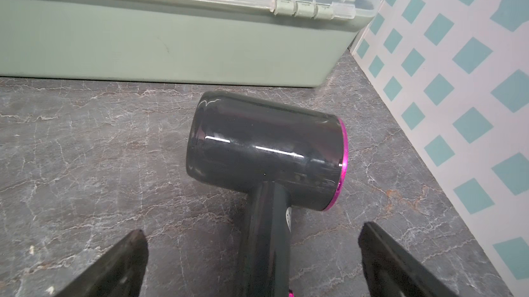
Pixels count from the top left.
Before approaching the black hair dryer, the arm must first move 0.3 inches to the right and 1.0 inches up.
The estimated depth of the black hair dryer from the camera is 4.6 inches.
